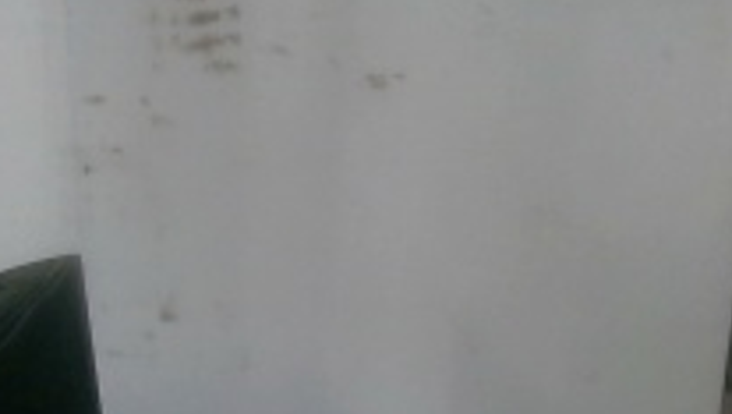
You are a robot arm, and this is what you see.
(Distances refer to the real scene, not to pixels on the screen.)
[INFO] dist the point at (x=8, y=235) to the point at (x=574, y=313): 26.3 centimeters
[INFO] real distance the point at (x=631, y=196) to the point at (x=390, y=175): 10.6 centimeters
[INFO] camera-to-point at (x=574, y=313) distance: 34.6 centimeters
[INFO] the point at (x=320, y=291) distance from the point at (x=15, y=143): 15.4 centimeters
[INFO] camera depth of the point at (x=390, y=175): 34.2 centimeters
